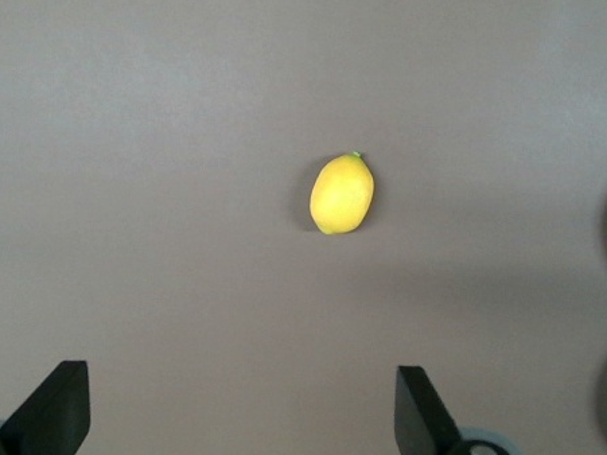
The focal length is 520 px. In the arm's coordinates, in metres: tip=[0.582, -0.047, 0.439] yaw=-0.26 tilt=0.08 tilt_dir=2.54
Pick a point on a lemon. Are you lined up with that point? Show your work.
Lemon: at (342, 194)
Spot straight below the gripper: (295, 224)
Error right in the image ≈ 0.051 m
Error up in the image ≈ 0.036 m
Image right, in the arm's axes = (cos(yaw), sin(yaw)) = (cos(-0.26), sin(-0.26)) = (0.966, -0.257)
Image up, in the arm's axes = (-sin(yaw), cos(yaw)) = (0.257, 0.966)
Move = error right × image right + error up × image up = 0.051 × (0.966, -0.257) + 0.036 × (0.257, 0.966) = (0.059, 0.022) m
Goal = tip + move = (0.582, -0.047) + (0.059, 0.022) = (0.641, -0.025) m
Length of the move = √(0.059² + 0.022²) = 0.063 m
Lined up (within 0.02 m)? 0.063 ≥ 0.02, so no
